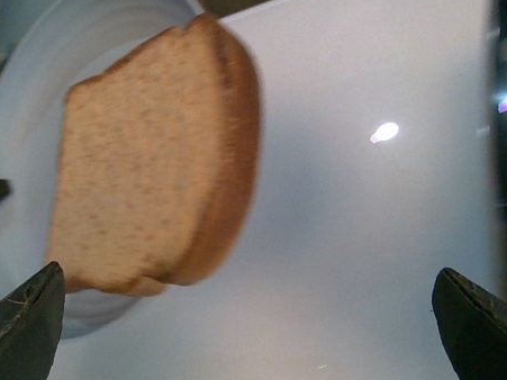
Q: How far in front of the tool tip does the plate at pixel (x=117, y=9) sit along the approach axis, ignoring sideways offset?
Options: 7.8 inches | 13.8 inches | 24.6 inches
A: 7.8 inches
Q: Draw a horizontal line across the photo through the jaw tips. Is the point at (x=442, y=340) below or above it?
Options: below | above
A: below
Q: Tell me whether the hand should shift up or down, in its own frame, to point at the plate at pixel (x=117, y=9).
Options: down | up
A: up
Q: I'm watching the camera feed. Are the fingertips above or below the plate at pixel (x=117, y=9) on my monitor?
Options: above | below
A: below
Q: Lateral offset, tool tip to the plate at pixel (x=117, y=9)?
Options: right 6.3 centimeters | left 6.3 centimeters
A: left 6.3 centimeters
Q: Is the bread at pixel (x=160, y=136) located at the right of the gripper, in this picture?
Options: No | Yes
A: No
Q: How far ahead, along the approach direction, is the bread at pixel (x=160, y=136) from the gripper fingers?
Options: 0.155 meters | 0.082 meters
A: 0.082 meters
